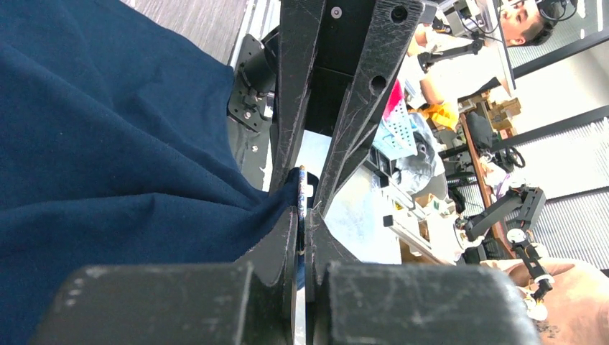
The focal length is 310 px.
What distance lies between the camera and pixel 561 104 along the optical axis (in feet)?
11.77

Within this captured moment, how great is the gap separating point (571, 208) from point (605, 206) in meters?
0.25

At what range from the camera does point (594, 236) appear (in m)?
2.97

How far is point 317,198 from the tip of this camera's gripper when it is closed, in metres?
0.02

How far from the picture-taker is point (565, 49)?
3.60 metres

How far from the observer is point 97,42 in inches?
13.74

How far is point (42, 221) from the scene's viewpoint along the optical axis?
23.1 cm

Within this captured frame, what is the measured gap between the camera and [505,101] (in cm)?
438.0

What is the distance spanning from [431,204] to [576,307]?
1.773ft

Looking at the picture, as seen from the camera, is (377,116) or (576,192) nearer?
(377,116)

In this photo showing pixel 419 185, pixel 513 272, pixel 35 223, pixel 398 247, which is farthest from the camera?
pixel 419 185

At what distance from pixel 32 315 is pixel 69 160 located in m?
0.12

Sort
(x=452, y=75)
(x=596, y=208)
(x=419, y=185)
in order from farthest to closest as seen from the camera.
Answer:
(x=596, y=208), (x=452, y=75), (x=419, y=185)

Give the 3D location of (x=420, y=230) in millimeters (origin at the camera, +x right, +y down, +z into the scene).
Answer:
(364, 179, 971)

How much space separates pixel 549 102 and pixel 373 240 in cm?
421.2

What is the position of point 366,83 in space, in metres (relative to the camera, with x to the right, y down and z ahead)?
(0.032, -0.046, 0.157)

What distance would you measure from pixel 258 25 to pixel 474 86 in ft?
4.19

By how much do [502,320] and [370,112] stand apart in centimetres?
13.7

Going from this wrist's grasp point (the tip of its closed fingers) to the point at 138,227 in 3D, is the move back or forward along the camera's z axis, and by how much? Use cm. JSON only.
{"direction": "forward", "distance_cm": 11.1}

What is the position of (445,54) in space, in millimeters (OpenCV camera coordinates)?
(607, -508, 1324)

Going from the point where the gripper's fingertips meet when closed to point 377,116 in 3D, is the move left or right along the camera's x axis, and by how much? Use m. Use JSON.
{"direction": "right", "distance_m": 0.048}

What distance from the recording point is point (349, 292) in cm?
3.2

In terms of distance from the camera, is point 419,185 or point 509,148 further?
point 509,148

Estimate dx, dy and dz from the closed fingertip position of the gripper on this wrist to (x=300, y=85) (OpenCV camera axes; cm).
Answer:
(0.1, -6.4, 1.2)

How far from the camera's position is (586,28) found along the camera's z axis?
3.49 m

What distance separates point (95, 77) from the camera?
33.3cm
